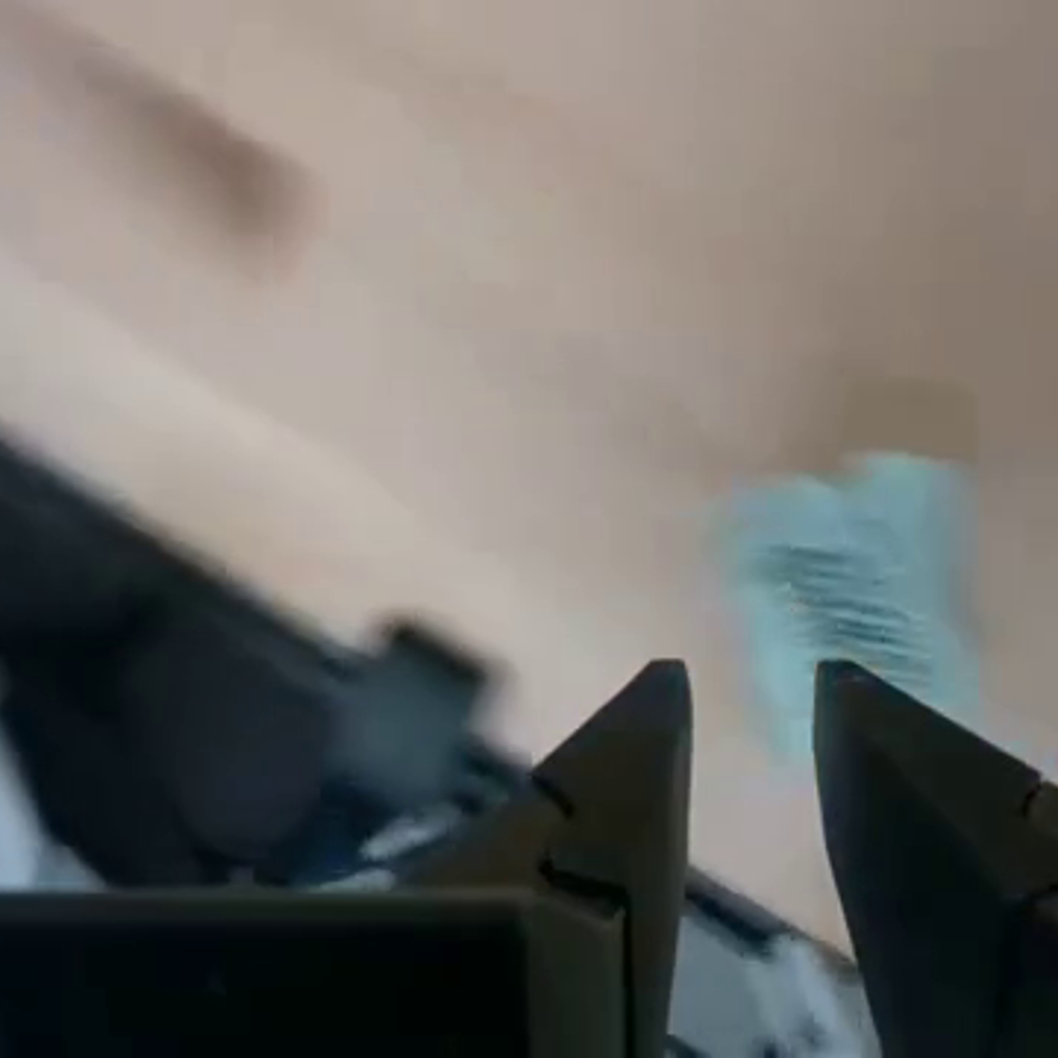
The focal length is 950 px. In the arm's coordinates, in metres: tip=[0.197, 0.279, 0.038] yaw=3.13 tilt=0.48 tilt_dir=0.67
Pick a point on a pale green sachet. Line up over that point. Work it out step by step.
Pale green sachet: pixel (853, 574)
Spot straight below the gripper: (834, 495)
Offset right in the image ≈ 0.005 m
Offset up in the image ≈ -0.013 m
Image right, in the arm's axes = (cos(yaw), sin(yaw)) = (cos(3.13), sin(3.13)) = (-1.000, 0.012)
Image up, in the arm's axes = (-sin(yaw), cos(yaw)) = (-0.012, -1.000)
Move = offset right × image right + offset up × image up = 0.005 × (-1.000, 0.012) + (-0.013) × (-0.012, -1.000) = (-0.005, 0.013) m
Goal = tip + move = (0.197, 0.279) + (-0.005, 0.013) = (0.192, 0.292) m
Length of the move = √((-0.005)² + 0.013²) = 0.014 m
Lined up already (within 0.02 m)? 0.014 < 0.02, so yes
